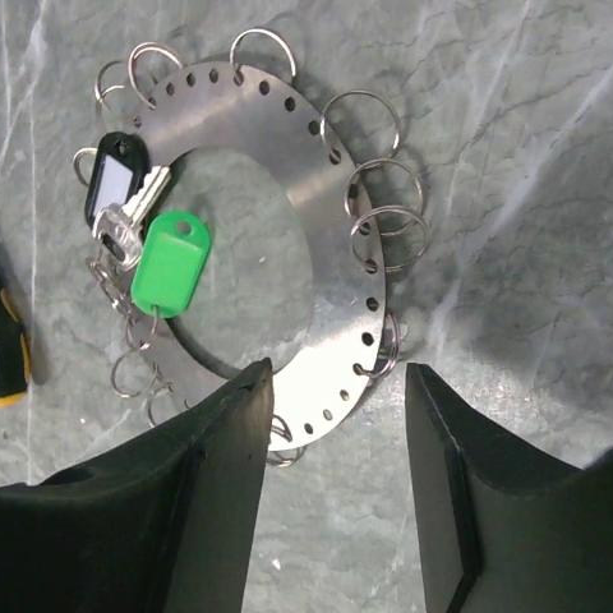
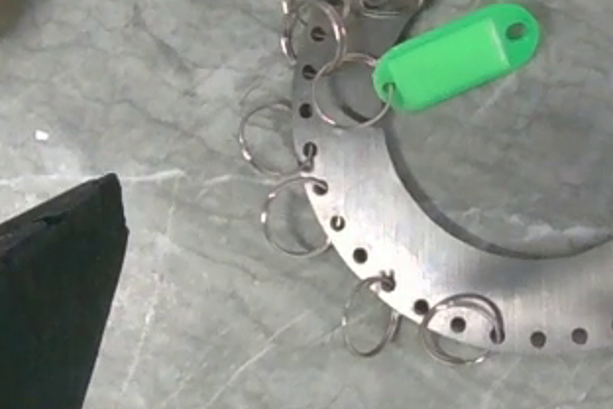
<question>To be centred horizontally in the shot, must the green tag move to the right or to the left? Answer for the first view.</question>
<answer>Right.</answer>
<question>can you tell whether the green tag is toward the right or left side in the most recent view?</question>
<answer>Right.</answer>
